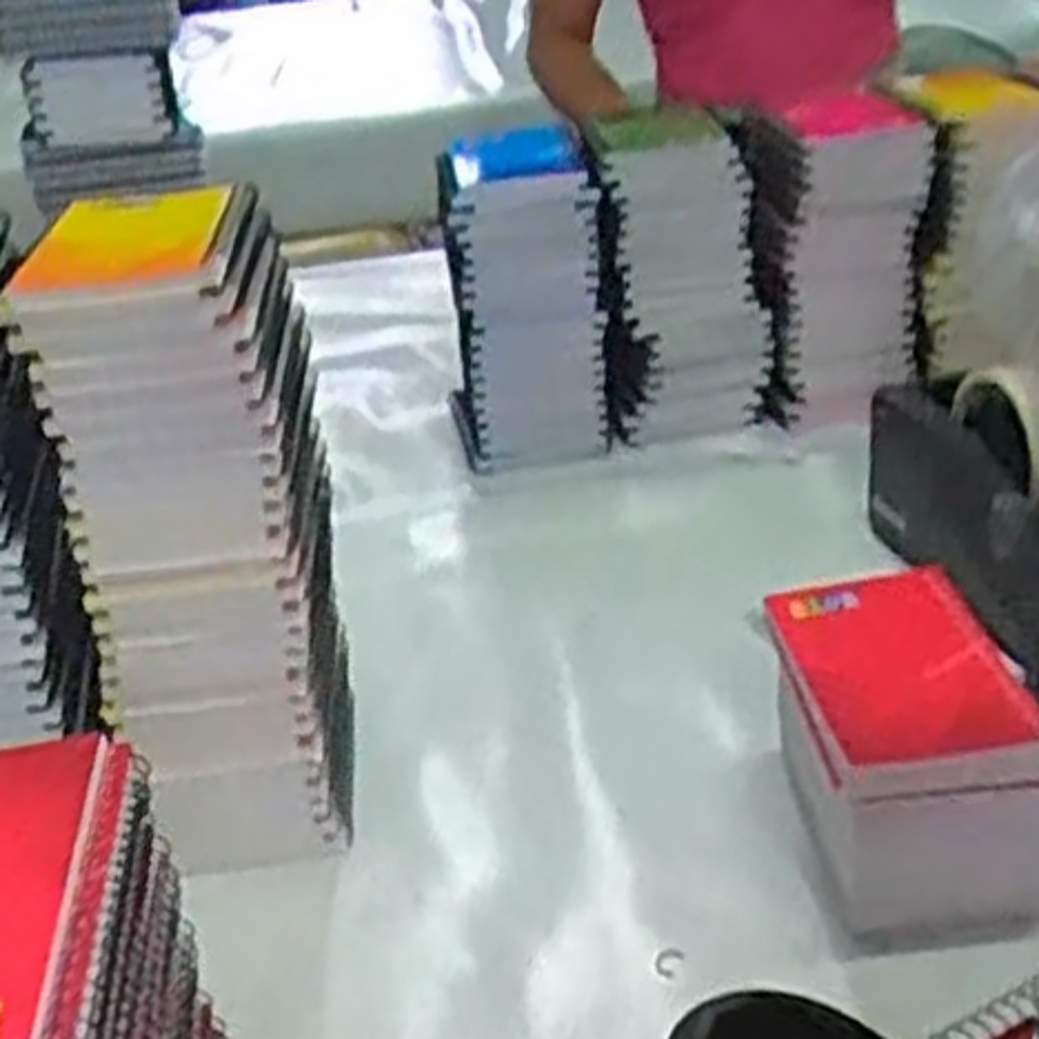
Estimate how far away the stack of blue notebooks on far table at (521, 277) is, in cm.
104.2
